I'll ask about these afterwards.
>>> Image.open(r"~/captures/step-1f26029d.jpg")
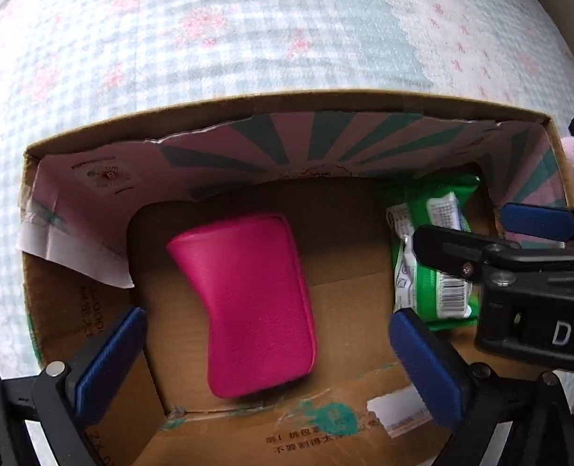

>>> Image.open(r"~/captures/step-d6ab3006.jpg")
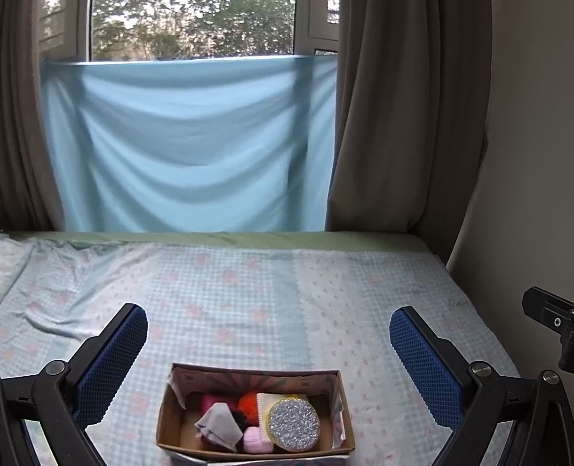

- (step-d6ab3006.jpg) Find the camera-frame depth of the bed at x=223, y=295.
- 77.0 centimetres.
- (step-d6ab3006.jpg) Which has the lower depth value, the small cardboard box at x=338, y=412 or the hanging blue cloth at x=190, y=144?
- The small cardboard box is closer to the camera.
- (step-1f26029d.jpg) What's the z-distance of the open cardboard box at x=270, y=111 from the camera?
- It's roughly 10.8 centimetres from the lens.
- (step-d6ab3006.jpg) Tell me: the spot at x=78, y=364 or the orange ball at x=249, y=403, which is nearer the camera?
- Should be the spot at x=78, y=364.
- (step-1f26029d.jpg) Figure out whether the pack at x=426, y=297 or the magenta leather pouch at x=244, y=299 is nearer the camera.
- I'd say the magenta leather pouch.
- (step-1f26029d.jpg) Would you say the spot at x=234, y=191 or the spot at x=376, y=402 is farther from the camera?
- Farther: the spot at x=234, y=191
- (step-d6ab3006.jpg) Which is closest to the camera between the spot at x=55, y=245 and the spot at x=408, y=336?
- I'd say the spot at x=408, y=336.
